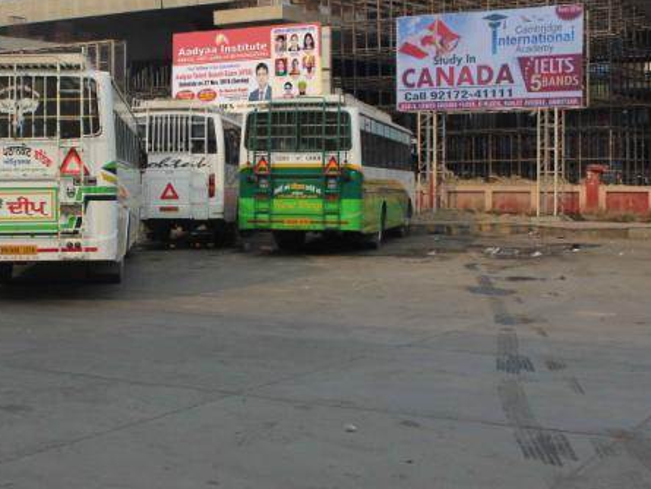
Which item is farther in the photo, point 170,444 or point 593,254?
point 593,254

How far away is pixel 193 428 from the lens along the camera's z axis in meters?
7.43

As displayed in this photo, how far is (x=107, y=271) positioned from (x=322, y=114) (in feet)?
23.3

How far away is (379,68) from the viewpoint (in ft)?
154

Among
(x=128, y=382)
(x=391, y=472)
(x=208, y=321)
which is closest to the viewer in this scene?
(x=391, y=472)

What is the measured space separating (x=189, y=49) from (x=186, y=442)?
3409cm

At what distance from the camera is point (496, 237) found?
94.2ft

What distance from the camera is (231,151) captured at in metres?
26.1

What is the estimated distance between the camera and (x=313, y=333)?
12019 mm

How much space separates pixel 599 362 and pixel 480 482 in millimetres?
4402

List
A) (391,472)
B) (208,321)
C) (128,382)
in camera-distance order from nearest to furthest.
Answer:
(391,472) → (128,382) → (208,321)

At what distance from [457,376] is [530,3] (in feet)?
105

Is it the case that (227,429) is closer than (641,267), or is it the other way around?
(227,429)

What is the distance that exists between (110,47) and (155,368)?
7.96 metres

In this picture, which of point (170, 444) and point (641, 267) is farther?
point (641, 267)

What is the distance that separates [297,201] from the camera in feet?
71.7

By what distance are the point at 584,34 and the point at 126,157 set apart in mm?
19703

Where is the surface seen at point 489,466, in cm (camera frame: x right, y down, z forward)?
(96, 131, 664)

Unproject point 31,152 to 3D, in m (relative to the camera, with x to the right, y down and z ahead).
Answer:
(-3.83, -1.19, 13.82)

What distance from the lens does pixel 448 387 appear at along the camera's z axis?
9.02 metres

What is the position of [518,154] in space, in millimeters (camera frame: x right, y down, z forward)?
(7296, -3447, 41932)

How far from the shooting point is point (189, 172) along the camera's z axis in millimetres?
24389

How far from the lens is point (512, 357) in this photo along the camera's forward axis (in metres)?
10.5
